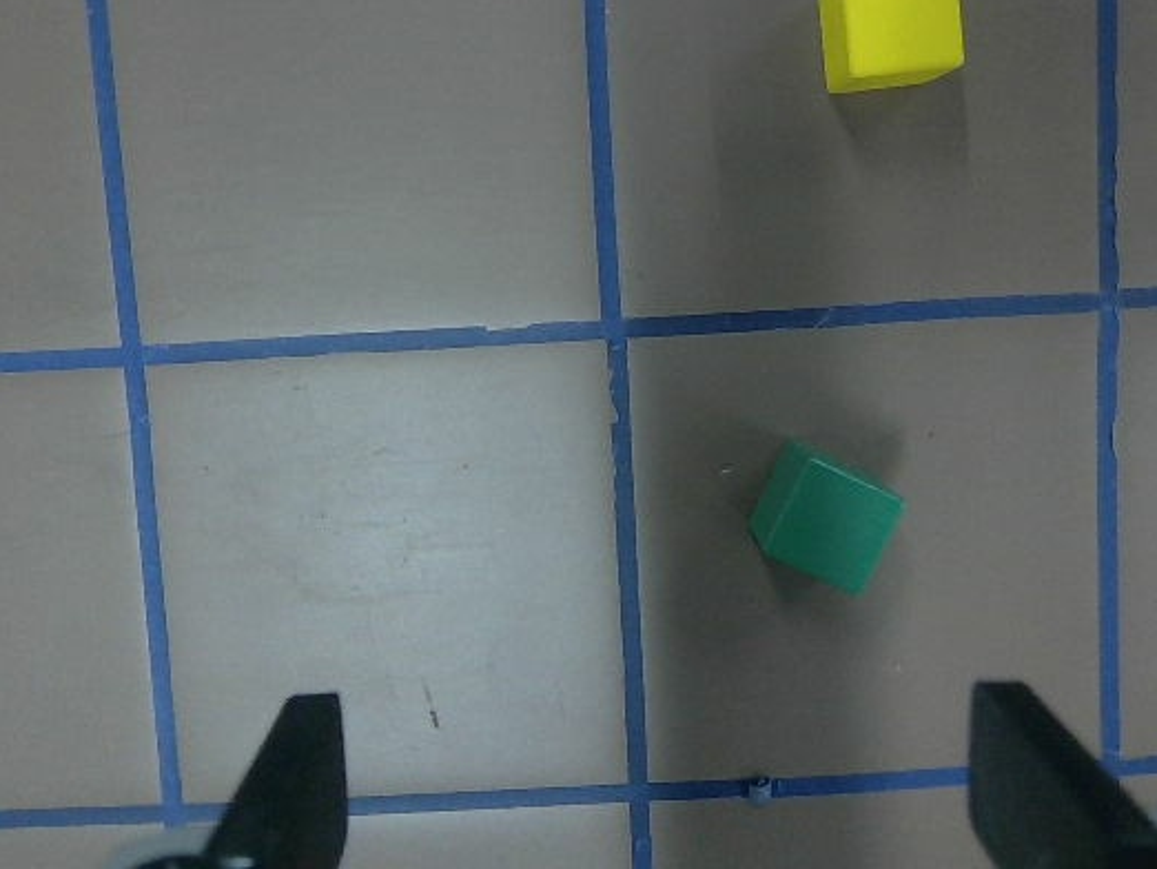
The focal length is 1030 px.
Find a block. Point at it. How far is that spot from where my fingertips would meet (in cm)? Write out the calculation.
Where the fingertips would meet: at (648, 709), depth ~ 16.0 cm
Block: at (889, 9), depth ~ 44.0 cm
Forward = object depth - fingertip depth = 44.0 - 16.0 = 28.0 cm
Right of the fingertips ~ 12.5 cm
Down from the fingertips ~ -19.9 cm
Distance = sqrt(forward**2 + right**2 + down**2) = sqrt(28.0**2 + 12.5**2 + (-19.9)**2) = 36.6 cm
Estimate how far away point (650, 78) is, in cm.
49.5
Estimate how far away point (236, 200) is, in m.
0.50
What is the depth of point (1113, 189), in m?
0.50
